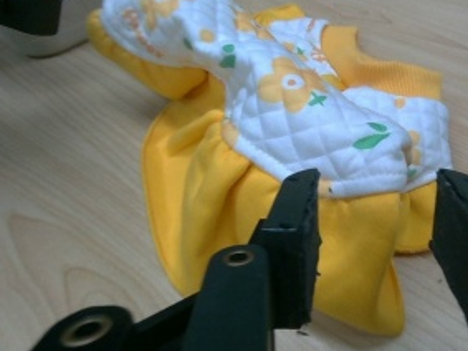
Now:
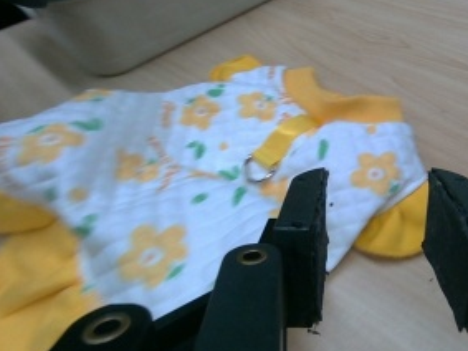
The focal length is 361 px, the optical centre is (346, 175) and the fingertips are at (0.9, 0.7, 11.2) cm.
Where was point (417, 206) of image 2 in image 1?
[428, 200]
